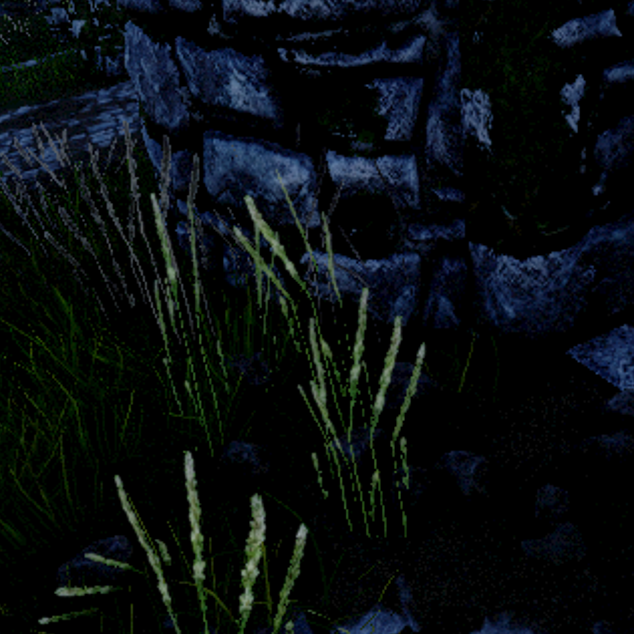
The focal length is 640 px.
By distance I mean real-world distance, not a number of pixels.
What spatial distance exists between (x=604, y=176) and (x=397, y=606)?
1.93 m

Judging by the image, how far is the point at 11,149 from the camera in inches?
354

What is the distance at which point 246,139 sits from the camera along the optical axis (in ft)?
11.5

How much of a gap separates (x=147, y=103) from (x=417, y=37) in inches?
77.9

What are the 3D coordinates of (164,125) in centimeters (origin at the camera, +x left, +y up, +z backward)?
(93, 118, -410)

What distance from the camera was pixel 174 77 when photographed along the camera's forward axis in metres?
3.80

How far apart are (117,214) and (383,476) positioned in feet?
14.0

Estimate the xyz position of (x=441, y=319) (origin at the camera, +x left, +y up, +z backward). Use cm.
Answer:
(-68, -1, -341)

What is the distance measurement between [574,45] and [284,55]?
1.40 meters

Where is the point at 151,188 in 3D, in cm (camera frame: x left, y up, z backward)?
(146, 115, -595)

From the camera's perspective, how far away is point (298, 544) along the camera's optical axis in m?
1.80

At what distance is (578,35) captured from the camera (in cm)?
235

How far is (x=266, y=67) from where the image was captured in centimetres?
325

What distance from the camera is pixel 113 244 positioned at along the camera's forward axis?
15.3ft

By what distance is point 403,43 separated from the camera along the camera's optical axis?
2936 millimetres

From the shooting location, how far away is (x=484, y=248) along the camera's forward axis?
9.85 ft

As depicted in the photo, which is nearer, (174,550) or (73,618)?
(73,618)

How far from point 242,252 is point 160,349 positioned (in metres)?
0.76

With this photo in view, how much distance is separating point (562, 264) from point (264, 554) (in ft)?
5.82
